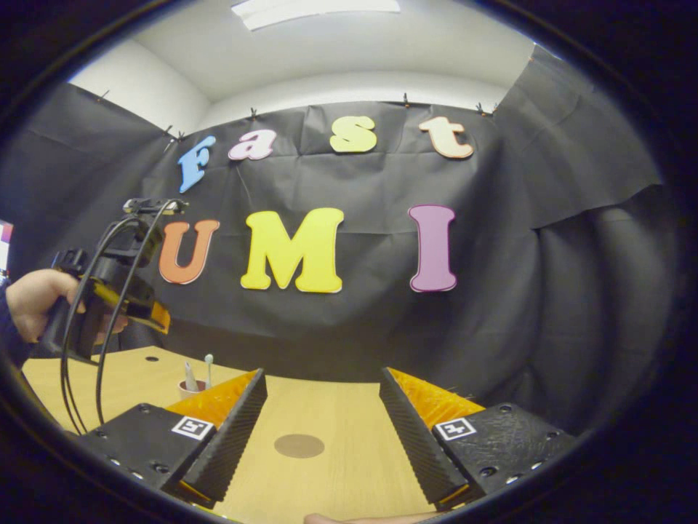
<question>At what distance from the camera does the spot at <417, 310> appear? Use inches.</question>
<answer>Roughly 26.5in from the viewpoint.</answer>
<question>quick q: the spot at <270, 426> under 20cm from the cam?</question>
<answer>no</answer>
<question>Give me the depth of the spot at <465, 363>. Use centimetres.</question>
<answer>I'd say 62.1cm.</answer>
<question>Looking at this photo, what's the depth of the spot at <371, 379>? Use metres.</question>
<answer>That's 0.678m.</answer>
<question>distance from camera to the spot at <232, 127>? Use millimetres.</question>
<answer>That's 998mm.</answer>
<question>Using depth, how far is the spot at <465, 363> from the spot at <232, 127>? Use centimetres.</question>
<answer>~165.3cm</answer>
